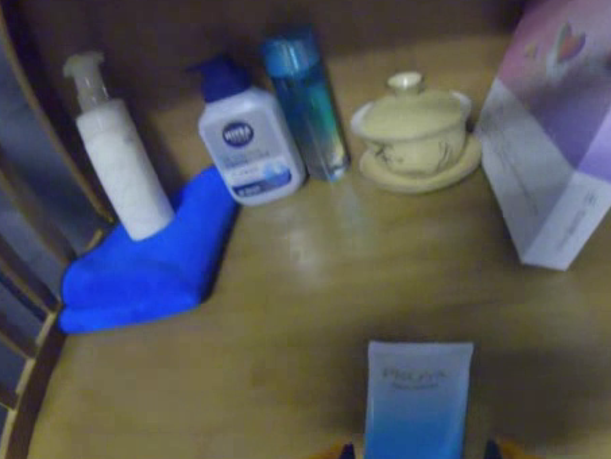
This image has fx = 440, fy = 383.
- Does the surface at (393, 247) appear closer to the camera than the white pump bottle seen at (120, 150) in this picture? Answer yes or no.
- yes
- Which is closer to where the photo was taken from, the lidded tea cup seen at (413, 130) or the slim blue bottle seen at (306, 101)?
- That would be the lidded tea cup.
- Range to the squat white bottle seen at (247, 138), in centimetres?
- 30.1 cm or so.
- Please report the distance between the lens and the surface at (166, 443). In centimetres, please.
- It's 19.2 cm away.
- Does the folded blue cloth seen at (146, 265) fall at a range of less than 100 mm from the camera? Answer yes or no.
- no
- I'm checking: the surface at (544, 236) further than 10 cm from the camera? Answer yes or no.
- yes
